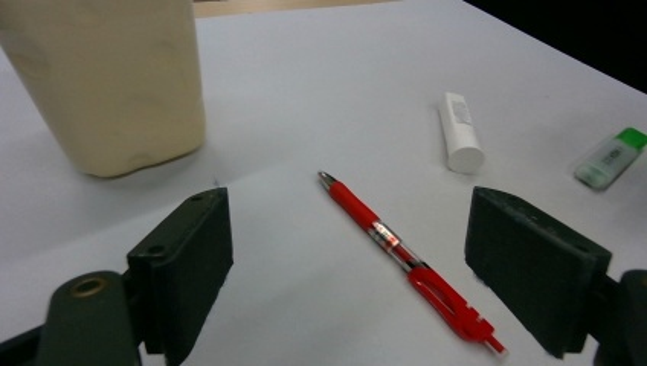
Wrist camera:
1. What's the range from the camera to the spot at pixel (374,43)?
I'd estimate 40.9 cm.
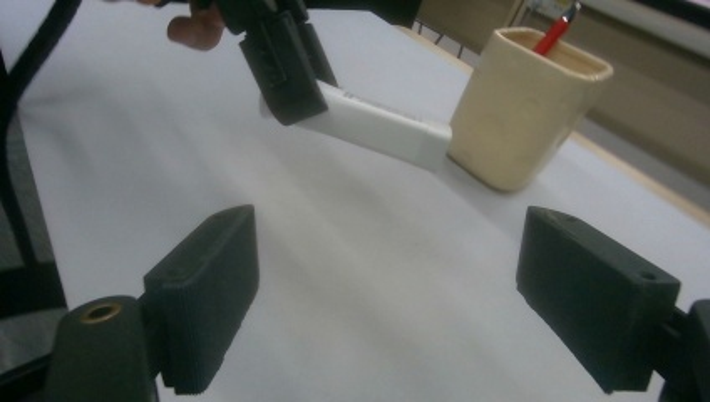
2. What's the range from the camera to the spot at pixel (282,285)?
I'd estimate 20.0 cm.
